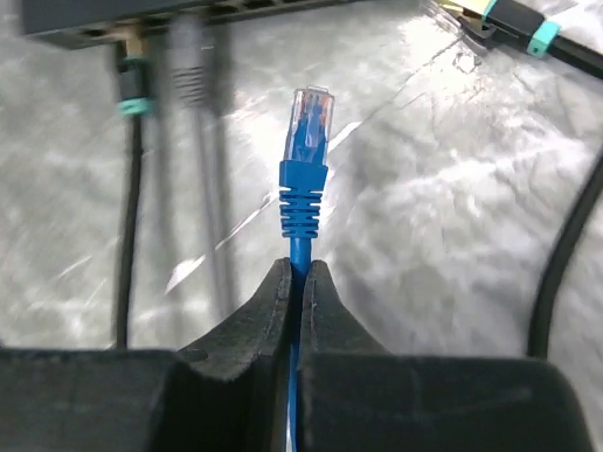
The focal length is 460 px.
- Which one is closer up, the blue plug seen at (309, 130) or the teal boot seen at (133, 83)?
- the blue plug
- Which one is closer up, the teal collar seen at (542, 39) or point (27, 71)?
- the teal collar seen at (542, 39)
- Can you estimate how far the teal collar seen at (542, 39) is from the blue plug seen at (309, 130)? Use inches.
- 3.0 in
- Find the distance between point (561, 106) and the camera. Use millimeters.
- 145 mm
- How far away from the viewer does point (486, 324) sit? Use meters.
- 0.161 m
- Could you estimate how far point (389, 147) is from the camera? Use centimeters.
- 16.5 cm
